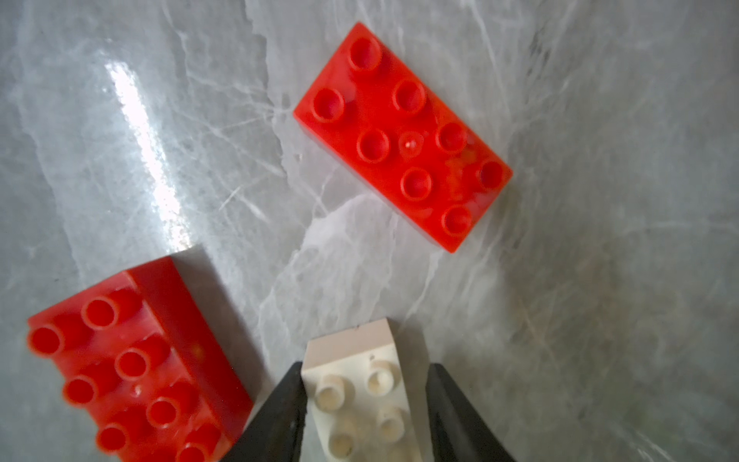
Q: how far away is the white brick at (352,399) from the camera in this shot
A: 8.4 centimetres or so.
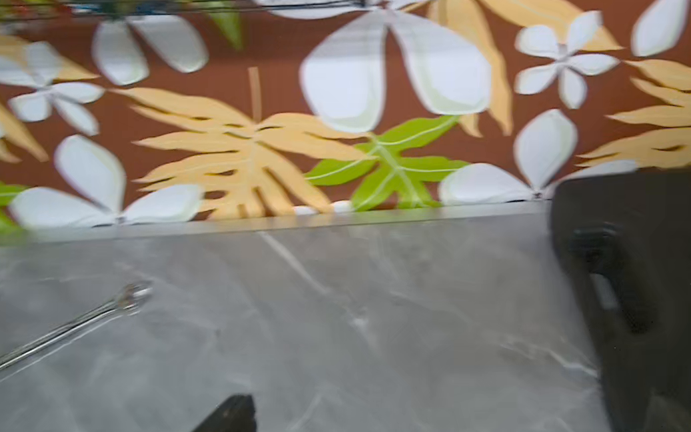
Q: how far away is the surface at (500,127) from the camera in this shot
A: 45.5 centimetres or so.
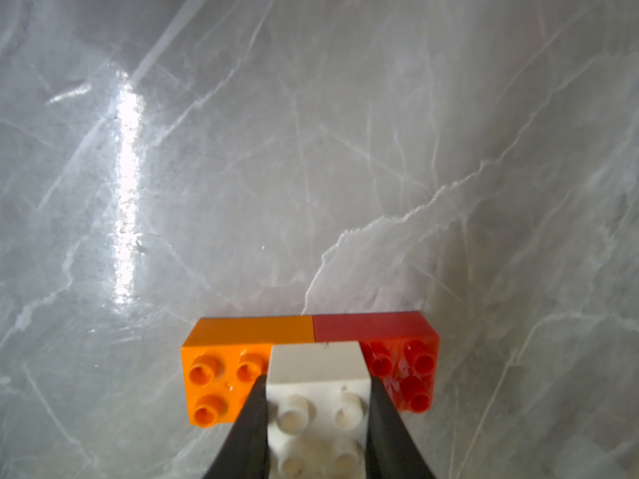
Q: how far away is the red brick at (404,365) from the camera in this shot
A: 10.4 centimetres or so.
